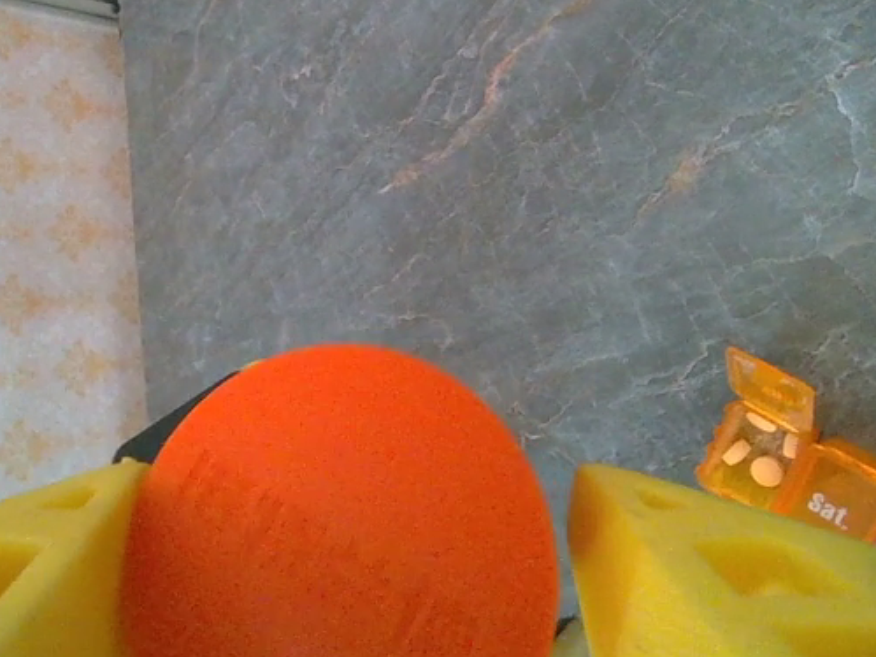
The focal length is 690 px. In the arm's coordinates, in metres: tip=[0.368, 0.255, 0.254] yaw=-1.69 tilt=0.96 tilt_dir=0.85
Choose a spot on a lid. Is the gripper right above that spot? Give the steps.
Lid: pixel (787, 399)
Going straight down, the gripper lands at: (366, 498)
Error right in the picture ≈ -0.011 m (measured in the arm's xy plane; from this camera angle, the point appears right of the landing spot)
Error up in the picture ≈ -0.014 m (measured in the arm's xy plane; from this camera angle, the point appears above the landing spot)
Picture right, in the arm's axes = (cos(yaw), sin(yaw)) = (cos(-1.69), sin(-1.69)) = (-0.119, -0.993)
Picture up, in the arm's axes = (-sin(yaw), cos(yaw)) = (0.993, -0.119)
Move = error right * picture right + error up * picture up = -0.011 * (-0.119, -0.993) + (-0.014) * (0.993, -0.119) = (-0.013, 0.013) m
New position = tip + move = (0.368, 0.255) + (-0.013, 0.013) = (0.355, 0.268) m
Length of the move = sqrt((-0.013)^2 + 0.013^2) = 0.018 m
Lined up (within 0.02 m)? 0.018 < 0.02, so yes
